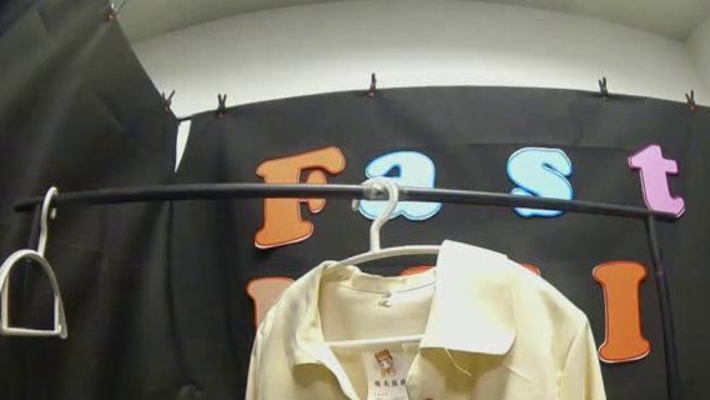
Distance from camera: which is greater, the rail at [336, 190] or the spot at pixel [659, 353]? The spot at pixel [659, 353].
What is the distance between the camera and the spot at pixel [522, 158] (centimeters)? Around 115.6 centimeters.
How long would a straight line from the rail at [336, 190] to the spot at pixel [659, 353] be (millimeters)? Around 1050 millimeters.
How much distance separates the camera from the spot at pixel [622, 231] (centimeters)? Around 100.7 centimeters.
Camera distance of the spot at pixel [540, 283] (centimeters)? Around 32.4 centimeters.
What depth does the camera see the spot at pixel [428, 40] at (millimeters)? Around 2039 millimeters.
